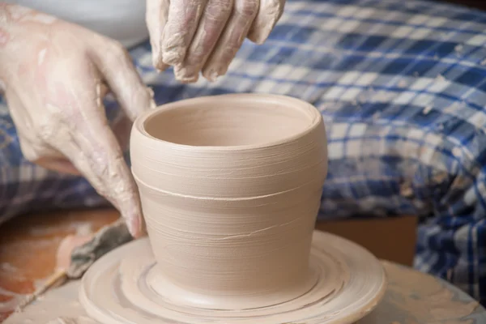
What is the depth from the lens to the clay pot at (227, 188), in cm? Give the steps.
Opposite edges: (231, 93), (230, 309)
Real span parallel to the image plane ≈ 14.5 cm
Span in pixels = √((231 − 230)² + (309 − 93)²) = 216 px
Focal length ≈ 1180 px
Distance = focal length × real span ÷ span in pixels = 1180 × 14.5 ÷ 216 = 79.2 cm
